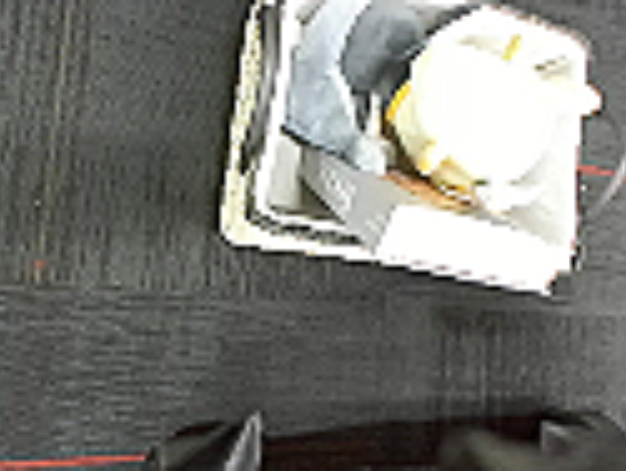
Q1. How far into the scene is the basket near (x=277, y=217), counting from the camera? A rough figure will do.
A1. around 0.40m

Q2. What is the depth value of the floor near (x=62, y=288)? A rough figure will do.
A2. around 0.50m

Q3. Which sits closer to the camera, the surface at (x=483, y=217) or the surface at (x=62, y=177), in this frame?
A3. the surface at (x=483, y=217)

Q4. What depth would a depth sensor at the camera report for the surface at (x=132, y=448)? A rough figure will do.
A4. around 0.51m

